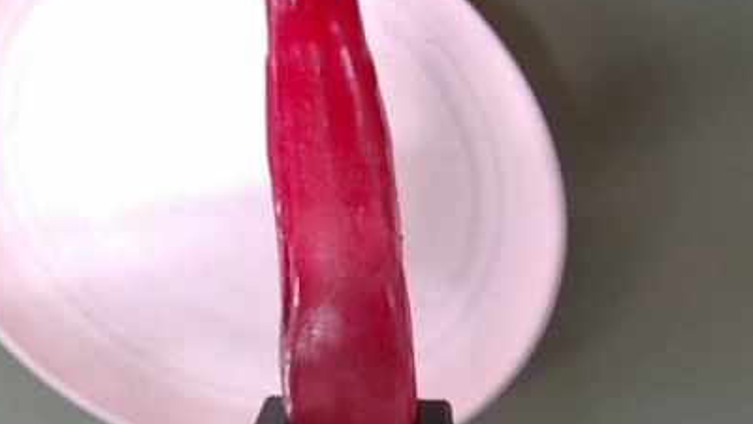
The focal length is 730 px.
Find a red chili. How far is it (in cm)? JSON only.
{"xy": [347, 325], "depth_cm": 13.1}
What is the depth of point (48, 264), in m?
0.247
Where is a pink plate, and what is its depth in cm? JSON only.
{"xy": [83, 117], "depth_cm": 22.6}
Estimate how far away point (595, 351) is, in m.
0.252
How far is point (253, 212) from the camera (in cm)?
23.5
